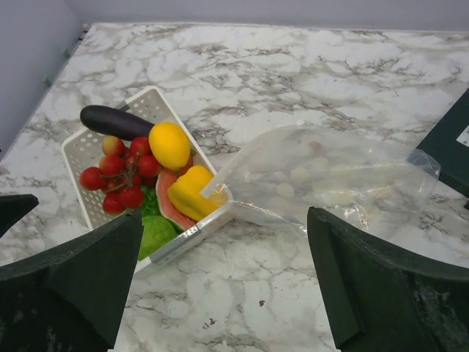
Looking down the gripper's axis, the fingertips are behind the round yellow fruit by 0.256 m.
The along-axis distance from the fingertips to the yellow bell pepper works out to 0.177 m.
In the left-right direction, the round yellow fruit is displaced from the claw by 0.099 m left.
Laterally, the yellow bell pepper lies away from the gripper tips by 0.070 m left.
